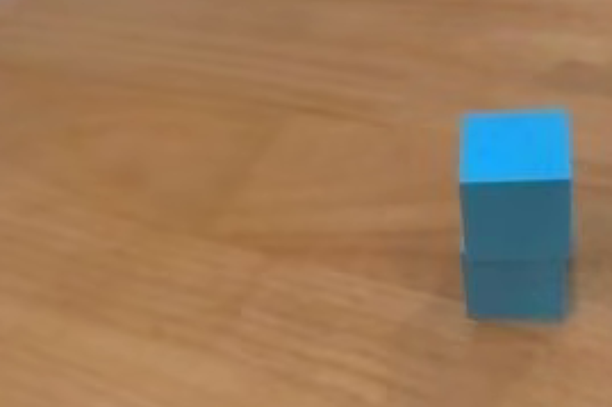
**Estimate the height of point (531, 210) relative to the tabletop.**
It's 1.9 inches up.

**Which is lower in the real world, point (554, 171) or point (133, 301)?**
Point (133, 301) is lower.

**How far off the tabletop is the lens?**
The camera is at 8.6 inches.

